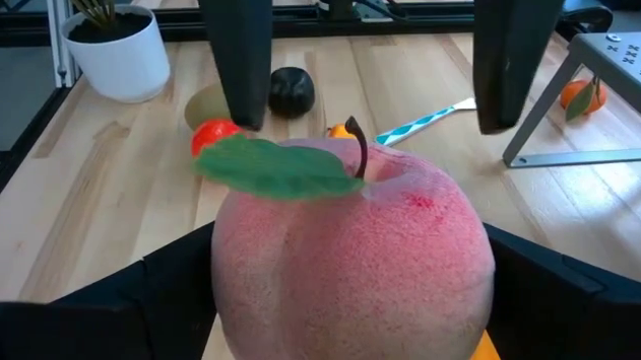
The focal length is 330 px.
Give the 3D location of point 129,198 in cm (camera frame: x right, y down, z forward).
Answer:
(-17.8, 1.7, 30.6)

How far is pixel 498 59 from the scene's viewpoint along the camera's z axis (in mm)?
65

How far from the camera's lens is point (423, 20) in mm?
518

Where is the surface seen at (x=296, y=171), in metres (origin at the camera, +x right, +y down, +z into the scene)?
(-0.006, -0.002, 0.075)

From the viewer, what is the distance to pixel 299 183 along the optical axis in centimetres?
7.3

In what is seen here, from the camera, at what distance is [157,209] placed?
0.299m

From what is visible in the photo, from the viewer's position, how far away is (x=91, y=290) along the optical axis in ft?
0.203

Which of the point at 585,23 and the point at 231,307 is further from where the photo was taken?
the point at 585,23

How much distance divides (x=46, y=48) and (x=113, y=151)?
0.895ft

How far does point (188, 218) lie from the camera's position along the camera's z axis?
0.293 m

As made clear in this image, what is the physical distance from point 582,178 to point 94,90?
566 mm

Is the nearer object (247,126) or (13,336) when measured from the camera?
(13,336)

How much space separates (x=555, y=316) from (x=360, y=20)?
1.702 ft

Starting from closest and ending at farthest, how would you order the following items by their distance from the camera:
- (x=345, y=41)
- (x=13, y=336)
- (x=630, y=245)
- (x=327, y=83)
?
(x=13, y=336) → (x=630, y=245) → (x=327, y=83) → (x=345, y=41)

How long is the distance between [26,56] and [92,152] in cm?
25.2

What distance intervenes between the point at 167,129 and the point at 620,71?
398 mm

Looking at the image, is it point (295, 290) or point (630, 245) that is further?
point (630, 245)

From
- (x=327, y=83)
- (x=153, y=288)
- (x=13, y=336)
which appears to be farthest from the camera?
(x=327, y=83)

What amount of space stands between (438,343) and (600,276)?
3.5cm

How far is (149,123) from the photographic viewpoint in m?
0.375

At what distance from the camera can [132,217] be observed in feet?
0.959

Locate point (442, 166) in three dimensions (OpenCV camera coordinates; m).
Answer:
(0.124, -0.014, 0.339)

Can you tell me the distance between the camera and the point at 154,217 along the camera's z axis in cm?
29.3
